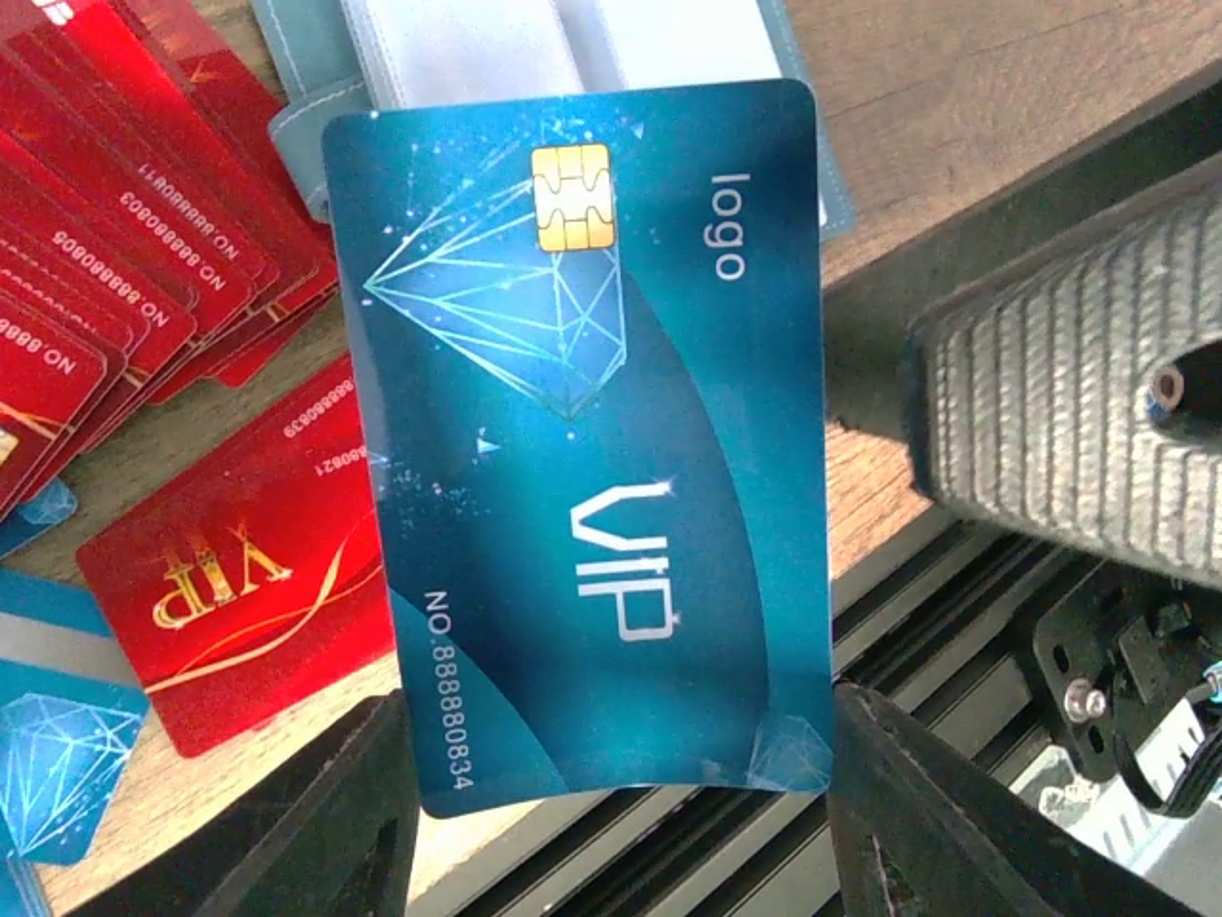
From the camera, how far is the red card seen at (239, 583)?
173 mm
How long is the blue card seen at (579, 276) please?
83 mm
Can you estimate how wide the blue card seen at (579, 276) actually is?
53 mm
